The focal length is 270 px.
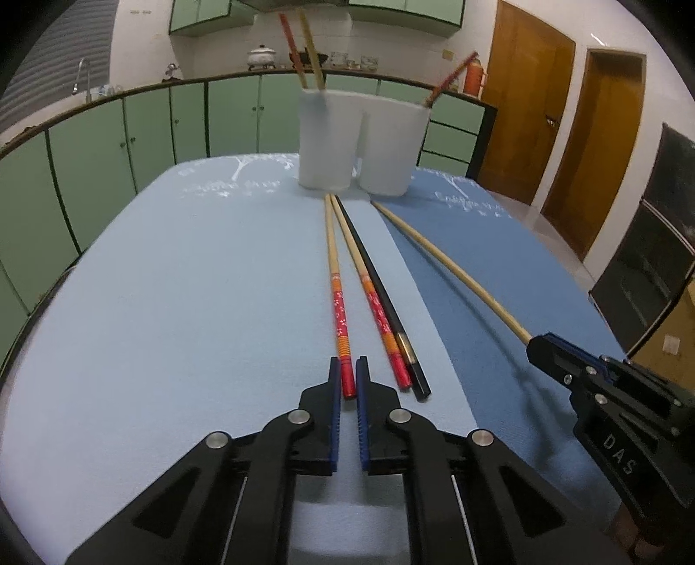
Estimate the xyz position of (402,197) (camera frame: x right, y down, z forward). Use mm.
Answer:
(69, -125, 317)

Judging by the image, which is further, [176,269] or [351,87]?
[351,87]

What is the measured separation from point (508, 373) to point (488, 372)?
17 mm

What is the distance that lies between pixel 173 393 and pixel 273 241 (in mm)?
143

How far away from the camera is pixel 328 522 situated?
8.0 cm

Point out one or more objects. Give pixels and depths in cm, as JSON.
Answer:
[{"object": "red-patterned chopstick", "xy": [333, 278], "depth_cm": 18.0}, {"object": "white twin-cup holder", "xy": [361, 144], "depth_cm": 27.6}]

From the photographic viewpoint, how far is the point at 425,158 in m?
1.648

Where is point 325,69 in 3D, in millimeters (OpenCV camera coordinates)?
(-145, -1488, 1281)

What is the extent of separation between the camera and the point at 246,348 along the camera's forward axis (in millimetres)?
137

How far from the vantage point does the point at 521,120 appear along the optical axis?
1.646m

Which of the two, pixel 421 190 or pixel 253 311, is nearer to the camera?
pixel 253 311

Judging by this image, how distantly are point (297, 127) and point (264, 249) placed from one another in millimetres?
1837

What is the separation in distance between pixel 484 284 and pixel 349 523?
204 mm

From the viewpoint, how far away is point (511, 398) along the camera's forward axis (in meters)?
0.131

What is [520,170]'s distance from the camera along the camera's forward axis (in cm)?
198.7

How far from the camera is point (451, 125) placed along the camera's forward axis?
1.441 m

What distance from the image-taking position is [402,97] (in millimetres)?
1366

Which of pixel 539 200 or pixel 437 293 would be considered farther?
pixel 539 200
